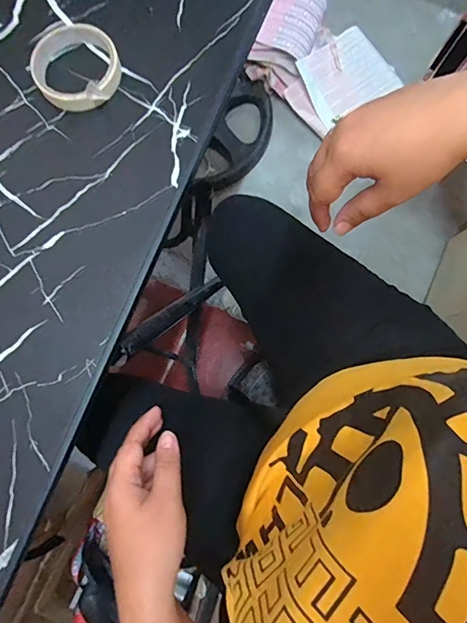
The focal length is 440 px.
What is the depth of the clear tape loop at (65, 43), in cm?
46.4
